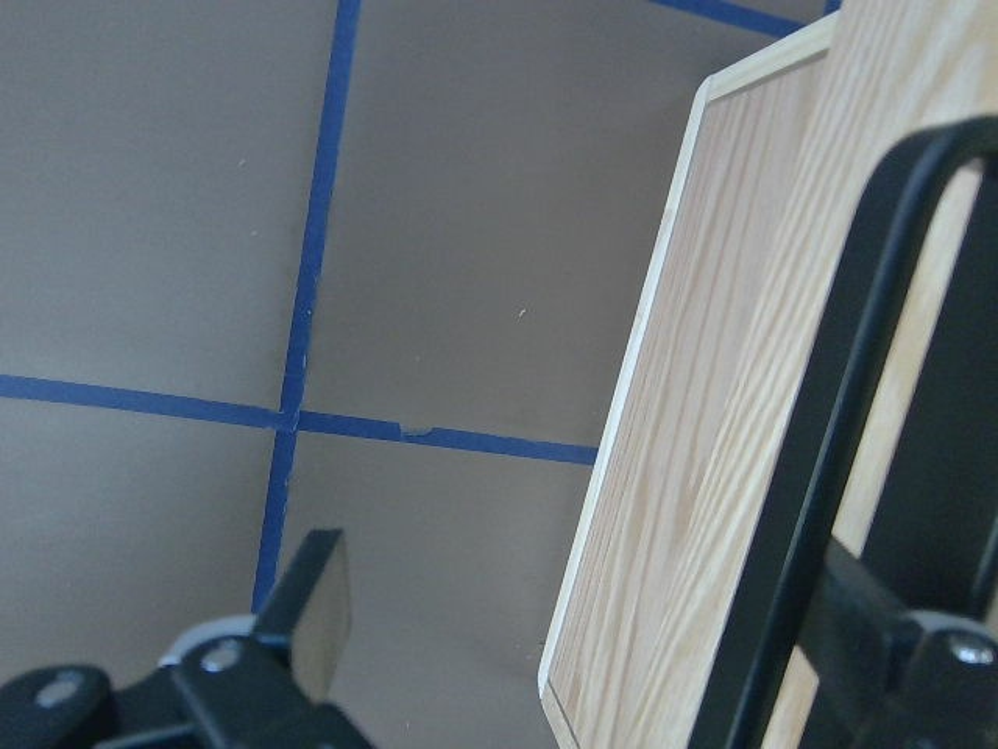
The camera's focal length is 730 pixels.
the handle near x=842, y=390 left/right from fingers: 4.4 centimetres to the right
